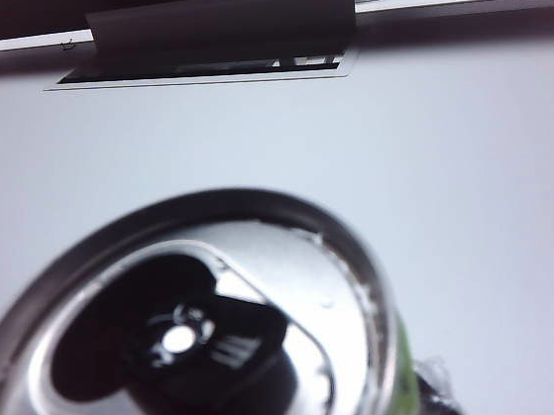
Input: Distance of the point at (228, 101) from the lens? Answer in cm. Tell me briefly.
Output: Somewhere near 43.1 cm.
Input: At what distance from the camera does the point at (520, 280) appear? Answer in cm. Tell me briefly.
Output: Approximately 21.5 cm.
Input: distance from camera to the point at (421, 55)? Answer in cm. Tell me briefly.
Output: Estimated at 41.4 cm.
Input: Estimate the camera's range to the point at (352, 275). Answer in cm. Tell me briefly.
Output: It's 24.8 cm away.
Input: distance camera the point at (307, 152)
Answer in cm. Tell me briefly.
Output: Depth: 33.6 cm.
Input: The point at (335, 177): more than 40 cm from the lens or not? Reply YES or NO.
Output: NO
